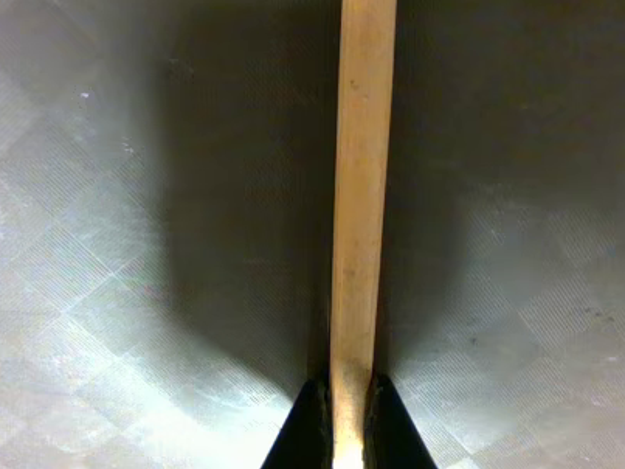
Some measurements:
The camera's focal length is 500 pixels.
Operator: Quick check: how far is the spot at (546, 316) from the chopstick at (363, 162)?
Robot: 0.045m
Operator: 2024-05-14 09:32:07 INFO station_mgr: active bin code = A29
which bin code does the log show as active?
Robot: Bin code A29
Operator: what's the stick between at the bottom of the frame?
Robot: It's between the two black gripper fingers.
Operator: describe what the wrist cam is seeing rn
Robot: A long, light brown stick runs from the top of the view down to the bottom, where black gripper fingers sit on either side of it. Behind it is a shiny grey surface with a diamond pattern, with dark shadows across it and a bright glare near the bottom.
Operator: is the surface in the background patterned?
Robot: Yes, it has a pattern of diamond-shaped patches with fine lines.
